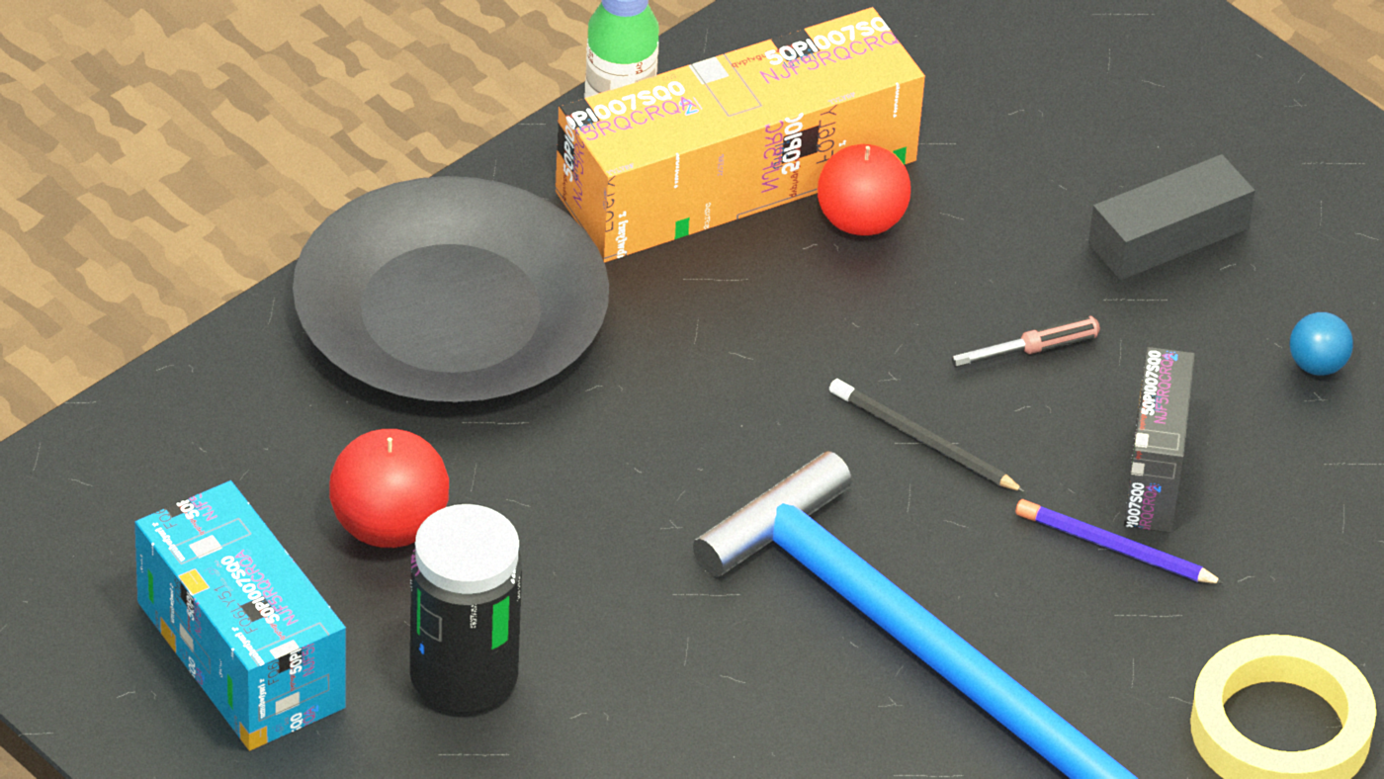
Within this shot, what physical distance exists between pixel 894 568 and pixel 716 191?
0.313 meters

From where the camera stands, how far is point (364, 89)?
4.993 m

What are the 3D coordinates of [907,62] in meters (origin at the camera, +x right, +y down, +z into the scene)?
(0.139, -0.211, 3.735)

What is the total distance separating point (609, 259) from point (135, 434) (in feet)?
1.100

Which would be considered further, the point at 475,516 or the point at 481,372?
the point at 481,372

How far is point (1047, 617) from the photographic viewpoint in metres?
3.515

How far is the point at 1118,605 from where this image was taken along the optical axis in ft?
11.562

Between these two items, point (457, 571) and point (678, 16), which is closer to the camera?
point (457, 571)

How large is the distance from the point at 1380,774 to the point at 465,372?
631mm

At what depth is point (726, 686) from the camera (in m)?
3.465

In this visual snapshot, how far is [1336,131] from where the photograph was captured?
12.538 feet

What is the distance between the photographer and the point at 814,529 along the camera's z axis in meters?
3.522

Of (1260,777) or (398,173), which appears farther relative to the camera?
(398,173)

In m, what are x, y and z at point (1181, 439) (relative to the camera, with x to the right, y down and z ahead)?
(0.299, 0.030, 3.526)

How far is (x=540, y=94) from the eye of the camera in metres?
4.999

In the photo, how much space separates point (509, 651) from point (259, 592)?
152mm

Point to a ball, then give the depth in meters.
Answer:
(1321, 343), 3.638 meters

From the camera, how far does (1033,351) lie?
3661 millimetres
